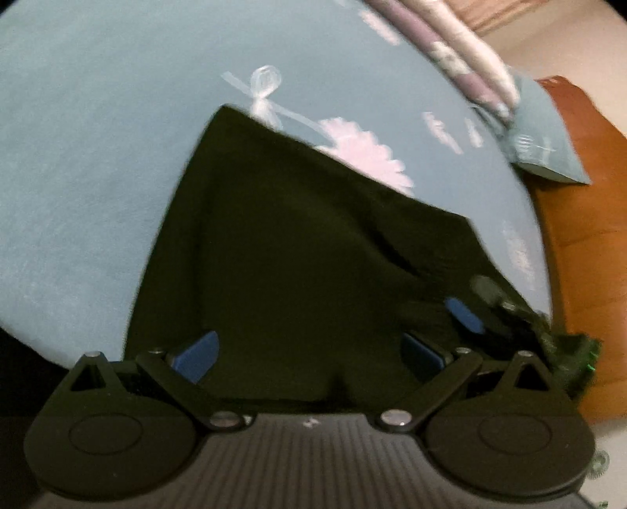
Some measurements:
Report the depth value at the dark garment seen at column 298, row 243. I need it in centimeters.
Answer:
21.9
Work out how far the spot at column 221, row 67 is from the camera's viewpoint. I need it in centimeters.
Answer:
23.7
Is it the case that the spot at column 171, row 310 lies farther from the camera than the spot at column 274, row 92? Reply YES or NO.
Answer:
NO
Please determine whether the spot at column 166, row 129 is closer to the camera than the spot at column 543, row 238. Reply YES or NO.
Answer:
YES
Report the depth value at the spot at column 501, row 406. I need it in centimeters.
Answer:
5.8
Find the distance between the dark garment seen at column 298, row 243 and the spot at column 221, row 67. I need it in centimeters.
Answer:
20.2
